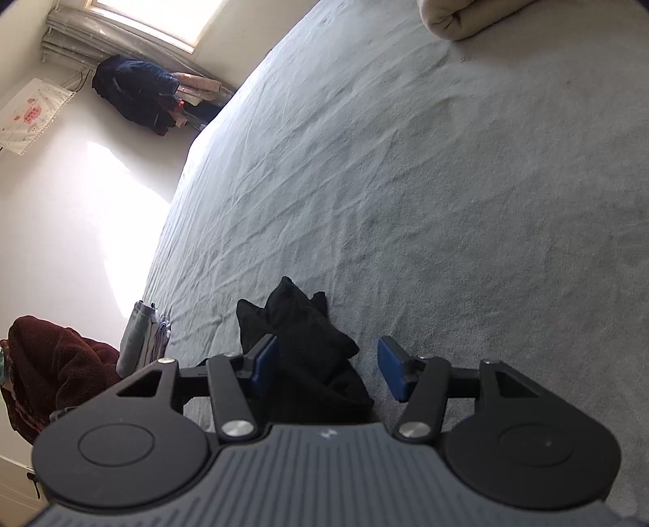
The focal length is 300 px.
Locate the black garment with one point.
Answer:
(308,349)

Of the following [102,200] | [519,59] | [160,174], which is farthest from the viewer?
[160,174]

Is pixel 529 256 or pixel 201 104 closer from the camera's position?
pixel 529 256

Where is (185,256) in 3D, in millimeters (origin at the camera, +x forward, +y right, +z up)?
(776, -394, 34)

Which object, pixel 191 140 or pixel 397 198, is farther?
pixel 191 140

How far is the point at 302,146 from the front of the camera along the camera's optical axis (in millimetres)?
415

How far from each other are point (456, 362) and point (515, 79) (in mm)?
216

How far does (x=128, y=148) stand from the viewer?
2.00m

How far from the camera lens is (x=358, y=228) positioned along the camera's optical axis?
0.26 metres

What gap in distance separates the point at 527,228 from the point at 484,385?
0.11 meters

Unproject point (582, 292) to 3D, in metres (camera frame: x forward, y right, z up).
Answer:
(0.106, 0.124, -0.012)

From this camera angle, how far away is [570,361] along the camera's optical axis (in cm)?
10.2

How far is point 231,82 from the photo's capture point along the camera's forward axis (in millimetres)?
2253

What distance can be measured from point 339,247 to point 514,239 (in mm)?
154

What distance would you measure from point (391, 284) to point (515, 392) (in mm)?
142

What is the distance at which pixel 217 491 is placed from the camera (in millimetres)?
38

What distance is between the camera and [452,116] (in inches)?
8.39

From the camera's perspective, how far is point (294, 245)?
0.33 meters
